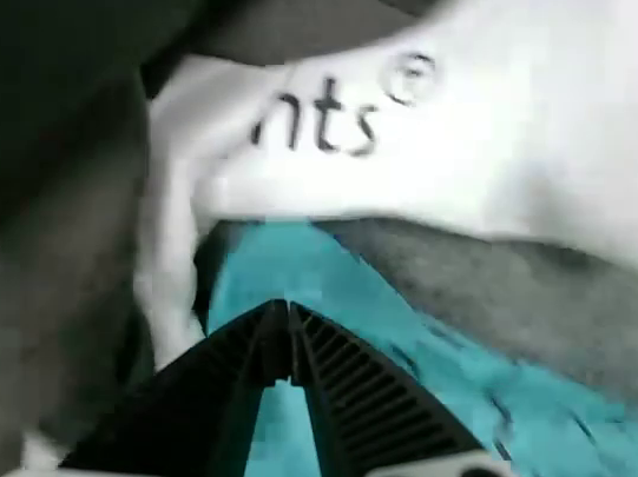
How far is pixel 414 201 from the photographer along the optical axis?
0.463 feet

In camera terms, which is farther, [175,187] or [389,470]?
[175,187]

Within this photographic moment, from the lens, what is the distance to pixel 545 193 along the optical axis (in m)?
0.139

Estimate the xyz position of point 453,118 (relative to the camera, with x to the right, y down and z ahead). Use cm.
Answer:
(3.3, -3.0, 13.3)

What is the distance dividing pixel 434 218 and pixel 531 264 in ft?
0.124

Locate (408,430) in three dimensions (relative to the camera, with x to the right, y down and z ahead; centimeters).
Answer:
(1.5, 3.1, 8.8)

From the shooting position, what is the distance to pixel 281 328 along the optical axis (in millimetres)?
120

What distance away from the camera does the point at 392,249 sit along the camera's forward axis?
0.158 metres

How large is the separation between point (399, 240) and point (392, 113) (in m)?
0.041

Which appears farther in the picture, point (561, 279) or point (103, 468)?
point (561, 279)

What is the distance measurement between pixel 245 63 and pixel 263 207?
0.121 ft

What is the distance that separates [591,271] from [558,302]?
0.013m

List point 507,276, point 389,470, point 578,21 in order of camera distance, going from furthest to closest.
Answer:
point 507,276 > point 578,21 > point 389,470

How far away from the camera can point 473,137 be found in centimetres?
13.5

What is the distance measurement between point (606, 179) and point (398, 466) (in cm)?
9.3

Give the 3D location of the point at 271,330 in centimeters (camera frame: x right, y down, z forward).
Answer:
(-1.0, 2.0, 11.9)

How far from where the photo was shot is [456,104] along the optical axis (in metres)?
0.132

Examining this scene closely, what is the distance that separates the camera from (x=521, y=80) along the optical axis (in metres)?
0.129

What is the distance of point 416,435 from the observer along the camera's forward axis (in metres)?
0.088

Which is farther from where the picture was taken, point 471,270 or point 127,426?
point 471,270

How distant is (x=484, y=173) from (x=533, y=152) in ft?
0.041

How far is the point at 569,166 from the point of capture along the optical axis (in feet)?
0.441

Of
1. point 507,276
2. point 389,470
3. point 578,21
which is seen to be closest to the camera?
point 389,470
